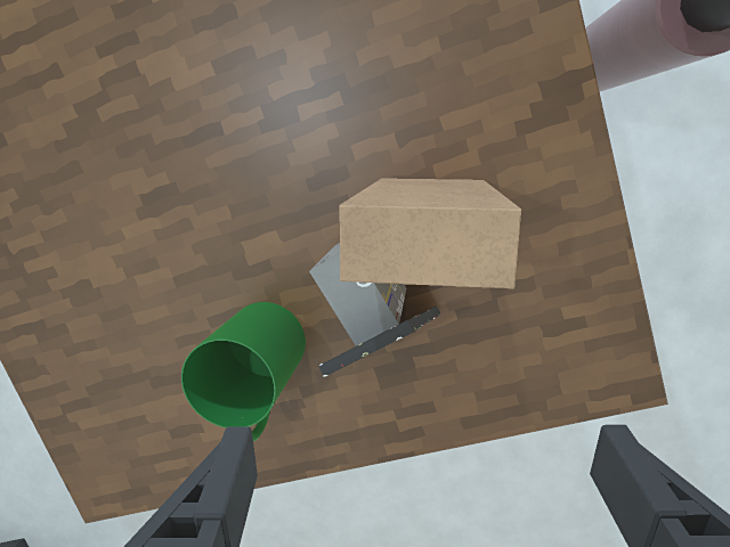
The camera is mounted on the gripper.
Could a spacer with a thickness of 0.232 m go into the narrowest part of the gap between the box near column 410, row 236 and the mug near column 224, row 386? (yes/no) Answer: no
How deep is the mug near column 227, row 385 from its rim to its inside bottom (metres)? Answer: 0.105
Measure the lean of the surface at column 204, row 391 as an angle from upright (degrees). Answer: 0
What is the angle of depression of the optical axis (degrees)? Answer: 73
